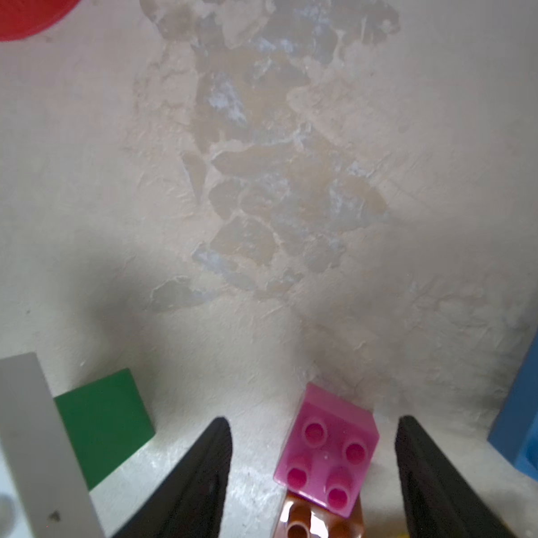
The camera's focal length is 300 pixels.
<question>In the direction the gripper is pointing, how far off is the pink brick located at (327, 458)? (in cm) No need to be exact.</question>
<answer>1 centimeter</answer>
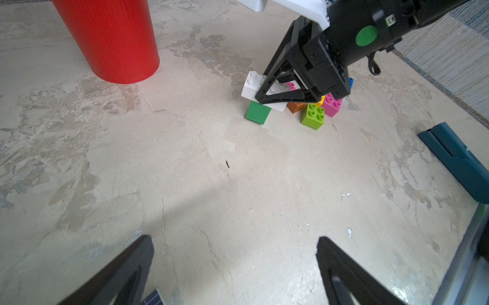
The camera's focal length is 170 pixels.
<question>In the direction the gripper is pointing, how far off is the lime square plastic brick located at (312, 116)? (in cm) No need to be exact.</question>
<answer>22 centimeters</answer>
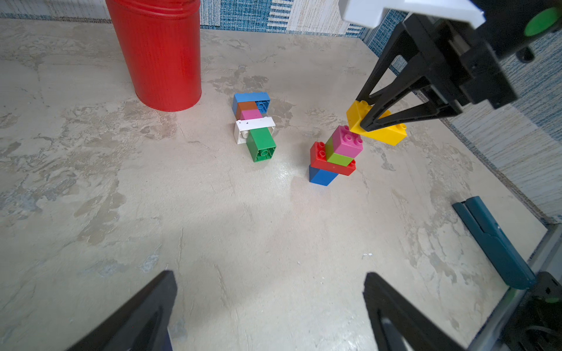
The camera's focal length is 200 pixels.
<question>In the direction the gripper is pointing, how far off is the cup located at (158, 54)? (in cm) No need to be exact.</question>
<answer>23 centimeters</answer>
